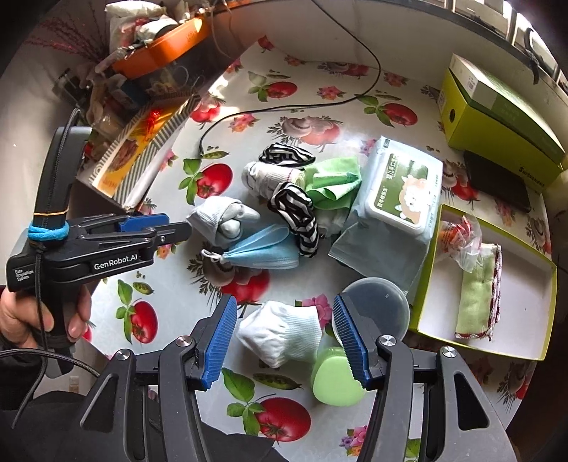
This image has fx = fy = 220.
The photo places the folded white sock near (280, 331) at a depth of 20.0 centimetres.
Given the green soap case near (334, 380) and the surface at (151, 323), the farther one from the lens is the surface at (151, 323).
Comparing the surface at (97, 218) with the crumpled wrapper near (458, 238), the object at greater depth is the crumpled wrapper near (458, 238).
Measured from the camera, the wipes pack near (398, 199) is 18.8 centimetres away.
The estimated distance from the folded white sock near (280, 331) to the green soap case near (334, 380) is 7.2 centimetres.
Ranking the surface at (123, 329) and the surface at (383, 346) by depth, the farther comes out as the surface at (123, 329).
